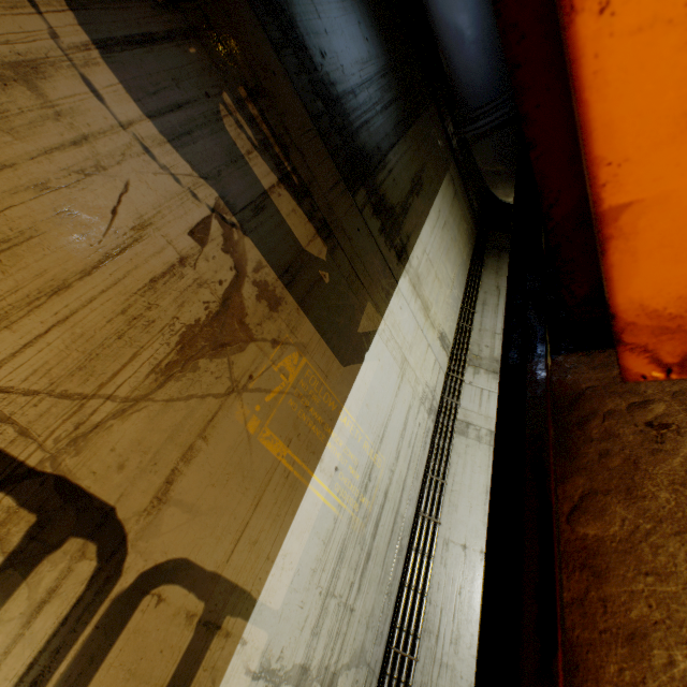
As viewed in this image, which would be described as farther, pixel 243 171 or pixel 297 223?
pixel 297 223

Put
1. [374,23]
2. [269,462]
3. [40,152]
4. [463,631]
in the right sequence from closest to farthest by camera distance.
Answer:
[40,152]
[269,462]
[463,631]
[374,23]

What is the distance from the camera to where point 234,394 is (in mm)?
2707

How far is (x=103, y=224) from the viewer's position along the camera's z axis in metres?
2.14

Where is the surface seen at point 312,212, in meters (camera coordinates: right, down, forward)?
(-0.35, -1.49, 3.88)

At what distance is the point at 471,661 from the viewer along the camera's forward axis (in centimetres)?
370

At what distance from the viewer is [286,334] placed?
325 cm

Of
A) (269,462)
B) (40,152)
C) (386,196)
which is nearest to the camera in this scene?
(40,152)

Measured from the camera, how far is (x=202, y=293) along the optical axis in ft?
8.59

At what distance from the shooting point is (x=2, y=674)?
1536mm

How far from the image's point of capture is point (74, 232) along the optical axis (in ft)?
6.61

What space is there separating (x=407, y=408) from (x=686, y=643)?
14.3 ft

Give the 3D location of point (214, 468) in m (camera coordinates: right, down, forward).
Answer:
(-0.93, 0.90, 2.48)

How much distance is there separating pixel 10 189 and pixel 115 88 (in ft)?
3.53

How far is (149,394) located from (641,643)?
2.40m

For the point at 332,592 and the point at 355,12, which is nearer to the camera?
the point at 332,592

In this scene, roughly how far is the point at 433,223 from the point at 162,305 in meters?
6.04

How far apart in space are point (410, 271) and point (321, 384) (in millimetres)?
3097

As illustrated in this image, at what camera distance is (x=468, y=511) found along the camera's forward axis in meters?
4.74

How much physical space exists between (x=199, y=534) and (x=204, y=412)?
2.64 ft

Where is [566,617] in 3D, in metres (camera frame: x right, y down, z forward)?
(0.47, 0.57, 0.72)

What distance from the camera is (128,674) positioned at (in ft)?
6.22

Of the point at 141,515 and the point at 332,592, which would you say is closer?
the point at 141,515
